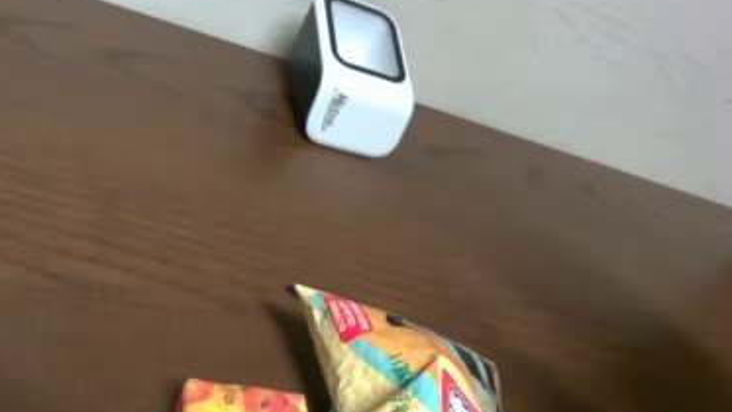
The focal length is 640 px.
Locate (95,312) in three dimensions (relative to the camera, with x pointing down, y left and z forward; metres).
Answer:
(0.049, 0.126, 0.280)

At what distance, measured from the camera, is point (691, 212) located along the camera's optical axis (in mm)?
843

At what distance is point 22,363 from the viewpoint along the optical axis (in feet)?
0.794

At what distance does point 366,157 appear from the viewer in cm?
53.4

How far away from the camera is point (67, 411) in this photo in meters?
0.237

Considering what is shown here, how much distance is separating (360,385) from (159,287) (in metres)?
0.118

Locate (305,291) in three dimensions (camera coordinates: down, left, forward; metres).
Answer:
(0.040, 0.030, 0.300)

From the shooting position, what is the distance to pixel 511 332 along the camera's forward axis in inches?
17.29

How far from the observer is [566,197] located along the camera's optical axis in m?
0.681

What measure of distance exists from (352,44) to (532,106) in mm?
297

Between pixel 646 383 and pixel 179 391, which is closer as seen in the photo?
pixel 179 391

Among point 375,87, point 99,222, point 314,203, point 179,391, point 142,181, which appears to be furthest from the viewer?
point 375,87

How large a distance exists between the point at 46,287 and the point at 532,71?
0.567 m

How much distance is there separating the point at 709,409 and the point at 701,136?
1.491 feet

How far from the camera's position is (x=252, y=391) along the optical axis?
0.259 metres

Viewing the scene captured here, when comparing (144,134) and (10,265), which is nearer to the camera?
(10,265)

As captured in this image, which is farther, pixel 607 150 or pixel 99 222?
pixel 607 150

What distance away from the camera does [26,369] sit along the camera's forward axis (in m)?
0.241

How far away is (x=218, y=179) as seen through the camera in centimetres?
40.9

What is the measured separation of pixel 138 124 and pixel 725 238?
725mm

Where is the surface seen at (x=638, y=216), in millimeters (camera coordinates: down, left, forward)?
(13, -295, 745)

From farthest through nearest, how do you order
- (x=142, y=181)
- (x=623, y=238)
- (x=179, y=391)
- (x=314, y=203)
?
(x=623, y=238) → (x=314, y=203) → (x=142, y=181) → (x=179, y=391)

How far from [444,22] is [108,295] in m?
0.457
